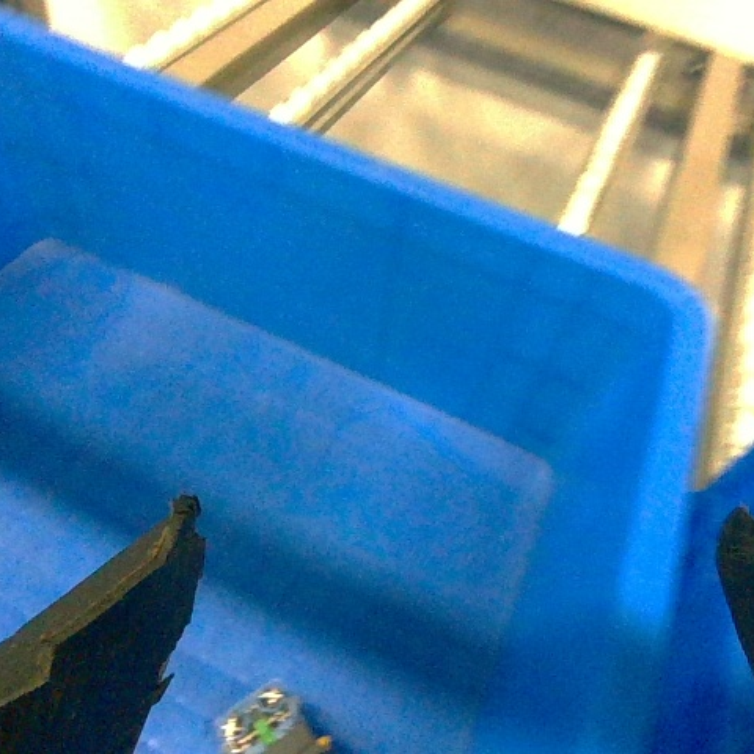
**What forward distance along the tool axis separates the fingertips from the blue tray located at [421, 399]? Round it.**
about 0.26 metres

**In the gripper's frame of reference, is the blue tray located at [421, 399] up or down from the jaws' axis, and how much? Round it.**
0.13 metres down

